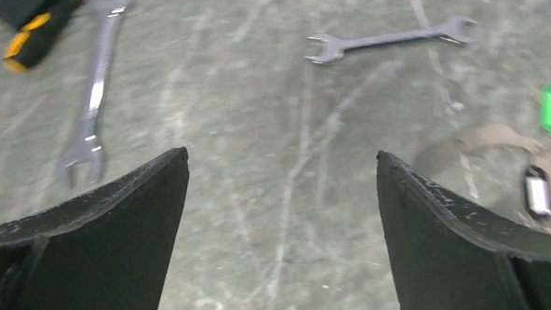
The spanner at 390,39 sits on which side of the fingers, left or right?
Answer: To bring the tool in line with the spanner at 390,39, nudge it right.
Is the fingertip distance to the yellow-handled screwdriver at 41,32 shorter than 60 centimeters?
Answer: Yes
What is the distance between the camera and the spanner at 390,39?
Answer: Seen from the camera, the spanner at 390,39 lies at a depth of 40.8 centimeters.
